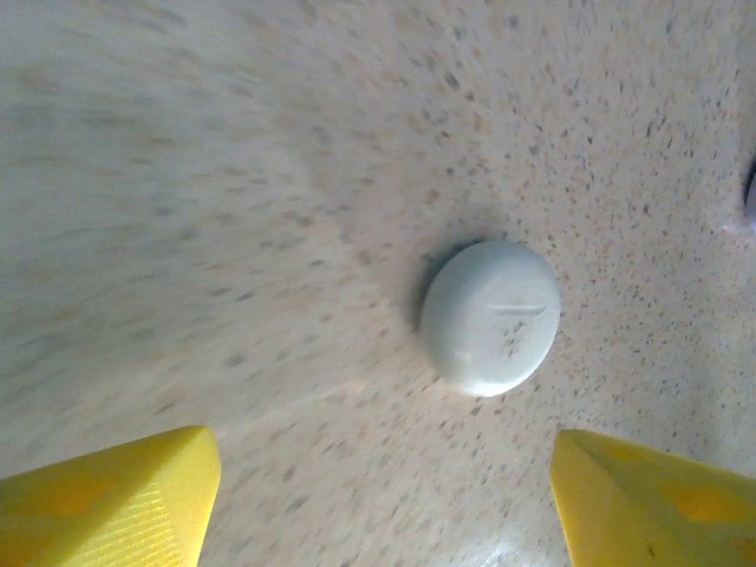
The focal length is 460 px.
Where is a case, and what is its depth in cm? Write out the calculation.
Pixel: (490, 315)
Opposite edges: (448, 379), (533, 250)
Apparent span = sqrt((533 - 448)**2 + (379 - 250)**2) = 154 px
Physical span ~ 4.8 cm
Depth = focal length * physical span / apparent span = 460 * 4.8 / 154 = 14.3 cm
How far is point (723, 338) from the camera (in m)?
0.257
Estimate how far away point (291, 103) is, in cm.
11.1
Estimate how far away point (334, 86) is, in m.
0.115
